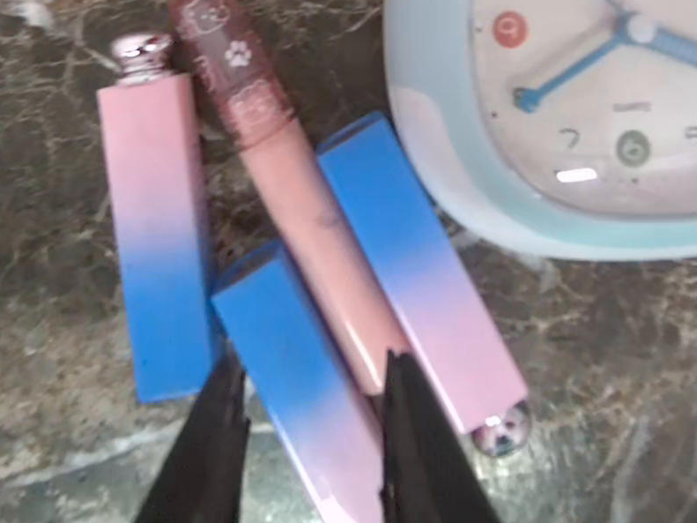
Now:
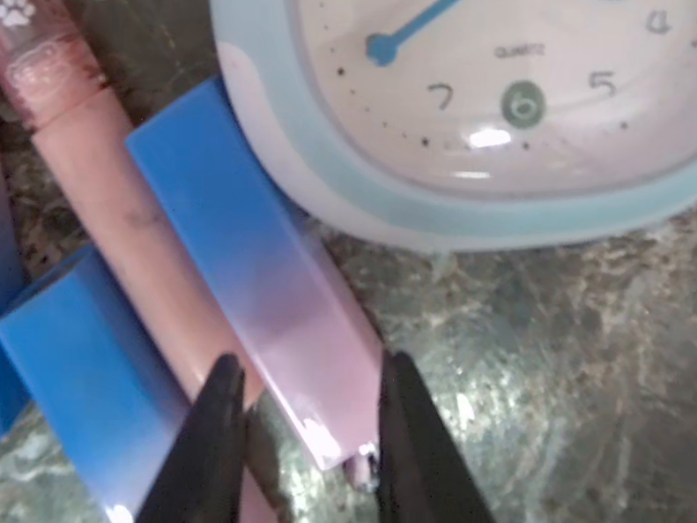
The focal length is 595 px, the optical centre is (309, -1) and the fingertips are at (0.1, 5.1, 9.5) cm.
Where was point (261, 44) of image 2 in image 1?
[442, 91]
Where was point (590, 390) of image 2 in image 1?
[670, 394]
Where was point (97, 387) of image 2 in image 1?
[293, 356]
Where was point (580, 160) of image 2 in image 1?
[676, 194]
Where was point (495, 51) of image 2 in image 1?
[612, 106]
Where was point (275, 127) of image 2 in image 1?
[450, 154]
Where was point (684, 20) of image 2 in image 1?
out of view
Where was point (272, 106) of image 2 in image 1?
[449, 137]
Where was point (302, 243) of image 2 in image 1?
[452, 249]
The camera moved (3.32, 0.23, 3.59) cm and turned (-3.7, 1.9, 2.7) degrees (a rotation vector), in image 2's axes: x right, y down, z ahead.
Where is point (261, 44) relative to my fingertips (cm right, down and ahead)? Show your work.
Same point in image 1: (442, 91)
Lens distortion: small
With the camera's turn undone = (442, 91) rotated by (3.7, -1.9, -2.7) degrees = (424, 46)
Parallax in x = 424 - 261 = 163 px
Pixels from centre = 424 - 309 = 115 px
Depth = (focal length * move right - pixels from centre * move ahead) / parallax = (595 * 3.32 - 115 * 3.59) / 163 = (1975.4 - 412.85) / 163 = 1562.55 / 163 = 9.6 cm
Right of the camera = (x - centre x) * depth / focal length = (261 - 309) * 9.6 / 595 = -0.8 cm
Down from the camera = (y - centre y) * depth / focal length = (44 - (-1)) * 9.6 / 595 = 0.7 cm
From the fingertips = (right, down, depth) - fingertips = (-0.8, 0.7, 9.6) - (0.1, 5.1, 9.5) = (-0.9, -4.4, 0.1) cm
Would the fingertips close on that exact spot? no
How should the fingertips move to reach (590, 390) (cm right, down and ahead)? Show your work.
Same point in image 1: (670, 394)
Lens distortion: small
With the camera's turn undone = (670, 394) rotated by (3.7, -1.9, -2.7) degrees = (647, 318)
Parallax in y = 318 - 390 = -72 px
Pixels from centre = 318 - (-1) = 319 px
Depth = (focal length * move down - pixels from centre * move ahead) / parallax = (595 * 0.23 - 319 * 3.59) / (-72) = (136.85 - 1145.21) / (-72) = -1008.36 / (-72) = 14.0 cm
Right of the camera ~ 6.6 cm
Down from the camera ~ 8.6 cm
From the fingertips = (right, down, depth) - fingertips = (6.6, 8.6, 14.0) - (0.1, 5.1, 9.5) = (6.5, 3.5, 4.5) cm
Would the fingertips close on that exact spot? no
